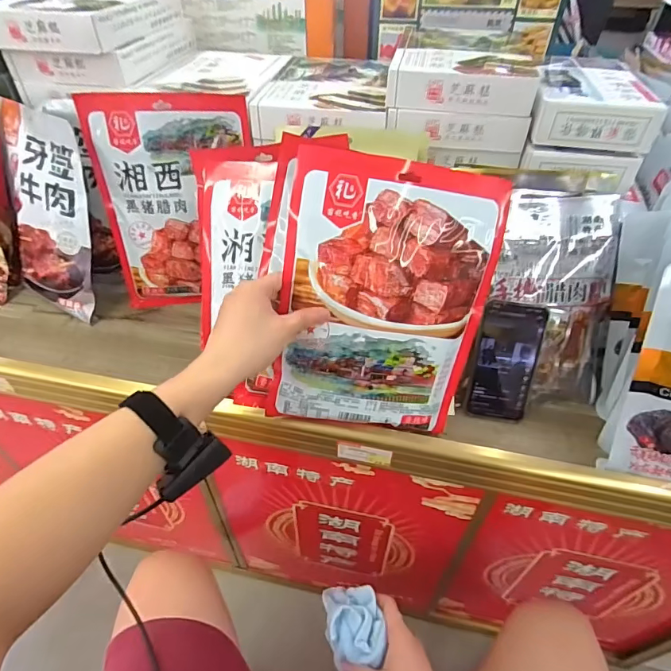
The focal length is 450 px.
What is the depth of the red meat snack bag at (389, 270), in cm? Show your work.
Opposite edges: (405, 159), (363, 424)
Real size: about 28.9 cm
Size in pixels = sqrt((405 - 363)^2 + (424 - 159)^2) = 268 px
Depth = focal length * real size / size in pixels = 450 * 28.9 / 268 = 48.5 cm
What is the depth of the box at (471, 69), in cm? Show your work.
Opposite edges: (388, 68), (539, 78)
Real size: about 20.7 cm
Size in pixels = sqrt((539 - 388)^2 + (78 - 68)^2) = 151 px
Depth = focal length * real size / size in pixels = 450 * 20.7 / 151 = 61.7 cm
